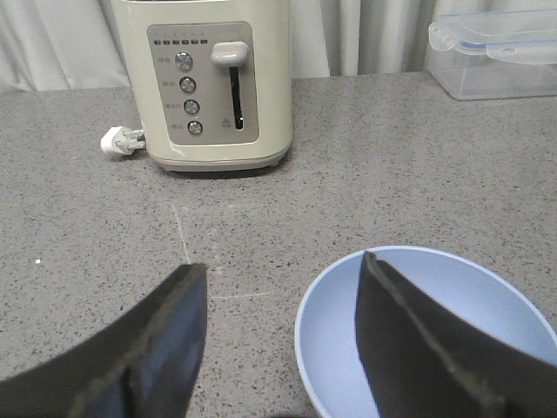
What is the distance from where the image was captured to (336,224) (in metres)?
0.372

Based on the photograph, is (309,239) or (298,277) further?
(309,239)

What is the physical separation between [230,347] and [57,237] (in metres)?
0.194

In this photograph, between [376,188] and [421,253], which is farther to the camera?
[376,188]

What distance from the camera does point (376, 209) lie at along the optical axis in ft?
1.268

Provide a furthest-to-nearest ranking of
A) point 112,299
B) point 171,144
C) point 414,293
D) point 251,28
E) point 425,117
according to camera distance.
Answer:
1. point 425,117
2. point 171,144
3. point 251,28
4. point 112,299
5. point 414,293

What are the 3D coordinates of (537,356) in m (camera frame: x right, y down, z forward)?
(0.133, 0.086, 0.222)

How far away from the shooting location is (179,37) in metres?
0.340

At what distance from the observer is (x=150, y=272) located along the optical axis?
335 millimetres

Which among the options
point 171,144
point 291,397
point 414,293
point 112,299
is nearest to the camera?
point 414,293

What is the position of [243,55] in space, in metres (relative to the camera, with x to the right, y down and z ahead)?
(-0.028, -0.105, 0.336)

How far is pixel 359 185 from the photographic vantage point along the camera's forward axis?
416 mm

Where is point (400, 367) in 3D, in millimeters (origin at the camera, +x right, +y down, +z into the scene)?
(25, 37, 89)

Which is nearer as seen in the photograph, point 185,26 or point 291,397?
point 291,397

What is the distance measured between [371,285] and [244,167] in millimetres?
321

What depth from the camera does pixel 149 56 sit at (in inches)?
13.82

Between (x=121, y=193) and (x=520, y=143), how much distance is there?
422 mm

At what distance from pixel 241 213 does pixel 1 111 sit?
0.404 m

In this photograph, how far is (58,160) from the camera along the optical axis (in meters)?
0.471

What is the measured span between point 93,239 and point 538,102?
53.8 centimetres

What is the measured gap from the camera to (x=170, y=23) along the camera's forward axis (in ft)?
1.097

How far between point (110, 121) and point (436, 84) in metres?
0.441

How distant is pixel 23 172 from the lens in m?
0.453
